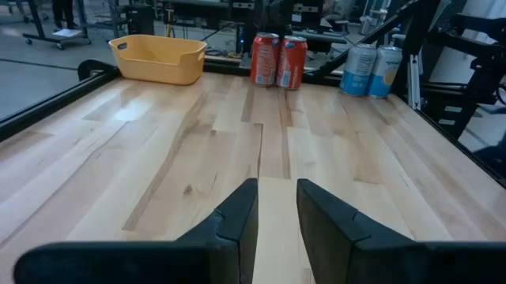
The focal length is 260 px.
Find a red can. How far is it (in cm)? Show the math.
Pixel: (294, 46)
Edge pixels: (287, 88), (295, 36)
Span in the image = sqrt((295 - 287)**2 + (88 - 36)**2) = 53 px
Physical span ~ 12.4 cm
Distance = focal length * physical span / span in the image = 260 * 12.4 / 53 = 60.8 cm
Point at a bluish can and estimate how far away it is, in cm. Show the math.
Pixel: (360, 54)
Edge pixels: (350, 94), (365, 44)
Span in the image = sqrt((365 - 350)**2 + (94 - 44)**2) = 52 px
Physical span ~ 12.3 cm
Distance = focal length * physical span / span in the image = 260 * 12.3 / 52 = 61.5 cm
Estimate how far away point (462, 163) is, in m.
0.424
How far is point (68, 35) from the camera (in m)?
3.549
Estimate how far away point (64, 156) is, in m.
0.339
